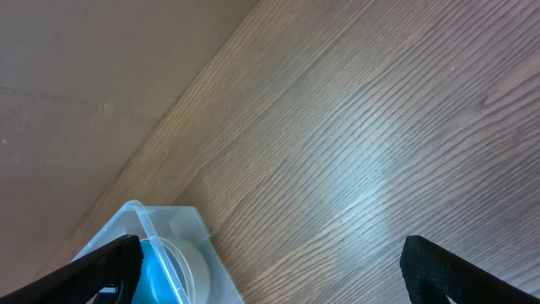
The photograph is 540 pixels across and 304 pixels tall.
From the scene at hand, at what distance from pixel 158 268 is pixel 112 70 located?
0.35 meters

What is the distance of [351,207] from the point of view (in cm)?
39.6

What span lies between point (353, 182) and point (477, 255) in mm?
166

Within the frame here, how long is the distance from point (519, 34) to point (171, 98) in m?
0.55

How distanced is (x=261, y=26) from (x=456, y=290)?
0.50m

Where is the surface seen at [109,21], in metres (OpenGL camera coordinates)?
(-0.220, 0.180, -0.377)

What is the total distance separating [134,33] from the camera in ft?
1.35

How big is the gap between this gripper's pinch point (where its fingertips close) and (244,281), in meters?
0.42

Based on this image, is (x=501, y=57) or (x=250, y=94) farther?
(x=250, y=94)

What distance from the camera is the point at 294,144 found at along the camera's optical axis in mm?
444

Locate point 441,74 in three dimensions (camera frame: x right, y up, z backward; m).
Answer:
(0.228, 0.100, -0.355)

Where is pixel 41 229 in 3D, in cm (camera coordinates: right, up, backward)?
(-52.6, -18.3, -63.2)

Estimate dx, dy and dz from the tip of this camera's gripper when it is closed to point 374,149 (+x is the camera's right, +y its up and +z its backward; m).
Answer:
(0.151, 0.038, -0.292)

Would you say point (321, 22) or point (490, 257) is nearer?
point (490, 257)

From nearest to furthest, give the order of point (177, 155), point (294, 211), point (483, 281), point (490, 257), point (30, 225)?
1. point (483, 281)
2. point (490, 257)
3. point (294, 211)
4. point (177, 155)
5. point (30, 225)

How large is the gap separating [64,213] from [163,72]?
0.43 metres

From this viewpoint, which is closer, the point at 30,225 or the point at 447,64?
the point at 447,64

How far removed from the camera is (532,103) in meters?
0.31

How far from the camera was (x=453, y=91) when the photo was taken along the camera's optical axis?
1.142ft

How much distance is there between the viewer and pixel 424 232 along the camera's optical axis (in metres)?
0.35

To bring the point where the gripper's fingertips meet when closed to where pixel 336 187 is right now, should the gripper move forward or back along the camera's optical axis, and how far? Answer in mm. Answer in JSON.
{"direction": "forward", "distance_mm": 313}

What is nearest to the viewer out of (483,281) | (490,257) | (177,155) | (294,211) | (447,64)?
(483,281)

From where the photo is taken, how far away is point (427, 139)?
0.36 metres

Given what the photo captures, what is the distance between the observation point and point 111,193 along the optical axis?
0.65m

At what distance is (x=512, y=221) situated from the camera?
31.3cm

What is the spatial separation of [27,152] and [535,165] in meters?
0.72

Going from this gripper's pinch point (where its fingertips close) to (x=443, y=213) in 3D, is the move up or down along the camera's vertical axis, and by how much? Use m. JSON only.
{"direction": "down", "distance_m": 0.044}
